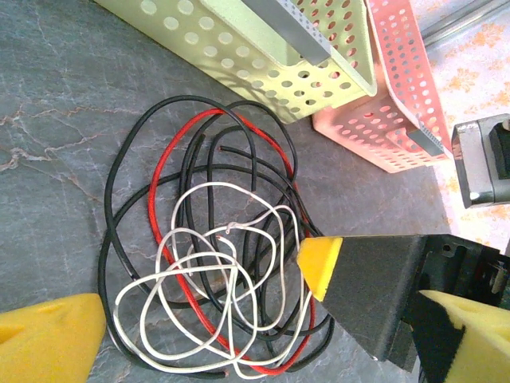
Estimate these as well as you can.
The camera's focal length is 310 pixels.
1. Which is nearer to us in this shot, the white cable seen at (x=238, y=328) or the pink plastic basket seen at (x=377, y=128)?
The white cable.
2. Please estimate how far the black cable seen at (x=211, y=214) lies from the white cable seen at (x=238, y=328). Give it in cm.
7.1 cm.
